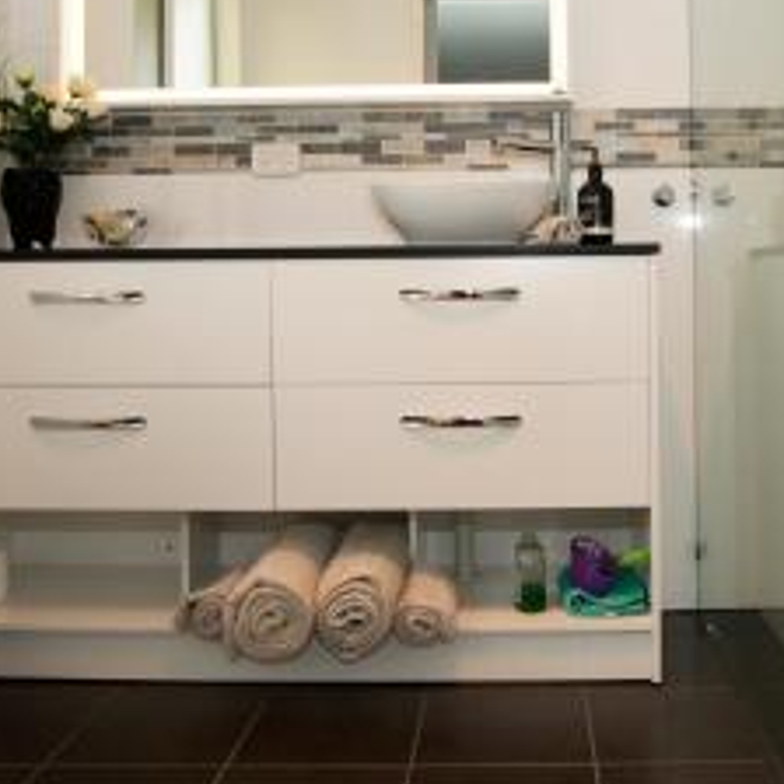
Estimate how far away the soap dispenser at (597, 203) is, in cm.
213.1
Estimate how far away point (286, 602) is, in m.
1.730
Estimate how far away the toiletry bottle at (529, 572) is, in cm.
200.0
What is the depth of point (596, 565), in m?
1.967
